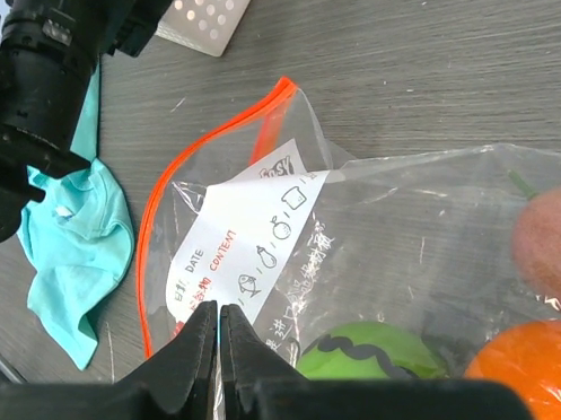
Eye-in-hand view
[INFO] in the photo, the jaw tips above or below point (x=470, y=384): Above.
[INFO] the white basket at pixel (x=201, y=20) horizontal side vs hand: Left.
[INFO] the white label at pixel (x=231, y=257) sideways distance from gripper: Right: 6 mm.
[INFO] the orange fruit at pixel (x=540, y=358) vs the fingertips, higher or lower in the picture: Lower.
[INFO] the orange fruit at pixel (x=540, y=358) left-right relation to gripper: Right.
